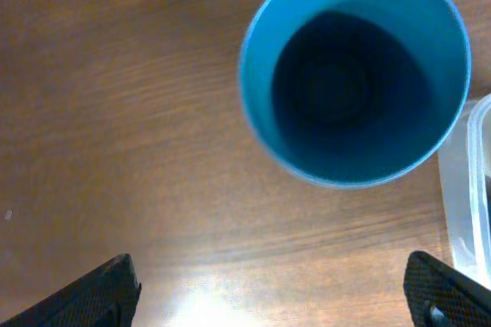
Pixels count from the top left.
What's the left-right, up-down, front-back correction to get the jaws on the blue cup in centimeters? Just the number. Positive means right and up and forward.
+7.1, +0.3, +12.4
